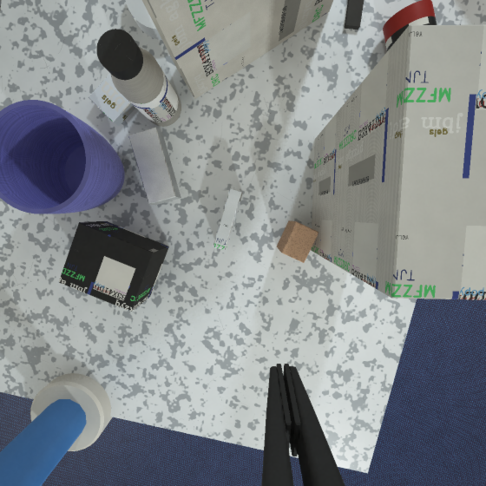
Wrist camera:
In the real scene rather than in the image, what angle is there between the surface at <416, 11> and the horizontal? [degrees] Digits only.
11

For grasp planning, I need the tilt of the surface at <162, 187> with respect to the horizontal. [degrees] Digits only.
0

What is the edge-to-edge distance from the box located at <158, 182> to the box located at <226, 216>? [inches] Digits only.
2.1

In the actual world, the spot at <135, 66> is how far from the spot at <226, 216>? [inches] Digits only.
5.9

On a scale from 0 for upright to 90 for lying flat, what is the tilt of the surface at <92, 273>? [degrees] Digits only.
90

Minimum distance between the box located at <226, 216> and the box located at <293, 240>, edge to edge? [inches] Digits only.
2.2

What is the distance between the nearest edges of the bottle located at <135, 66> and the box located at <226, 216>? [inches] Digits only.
3.9

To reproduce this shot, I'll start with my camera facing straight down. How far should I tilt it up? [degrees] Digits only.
6

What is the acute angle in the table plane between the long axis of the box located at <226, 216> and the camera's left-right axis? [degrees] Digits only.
73

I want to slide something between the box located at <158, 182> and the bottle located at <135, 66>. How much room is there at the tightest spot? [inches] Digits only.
0.3

